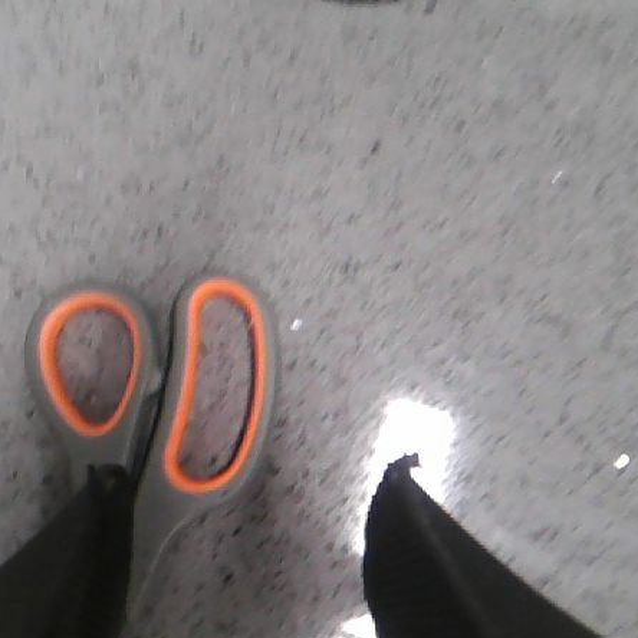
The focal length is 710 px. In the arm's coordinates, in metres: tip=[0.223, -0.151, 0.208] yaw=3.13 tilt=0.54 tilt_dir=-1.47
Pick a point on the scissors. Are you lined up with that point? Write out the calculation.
Scissors: at (141, 438)
Where the gripper would land: (261, 484)
Offset right in the image ≈ -0.037 m
Offset up in the image ≈ 0.012 m
Image right, in the arm's axes = (cos(yaw), sin(yaw)) = (cos(3.13), sin(3.13)) = (-1.000, 0.012)
Image up, in the arm's axes = (-sin(yaw), cos(yaw)) = (-0.012, -1.000)
Move = offset right × image right + offset up × image up = -0.037 × (-1.000, 0.012) + 0.012 × (-0.012, -1.000) = (0.037, -0.012) m
Target = tip + move = (0.223, -0.151) + (0.037, -0.012) = (0.260, -0.163) m
Length of the move = √(0.037² + (-0.012)²) = 0.039 m
Lined up (within 0.02 m)? 0.039 ≥ 0.02, so no
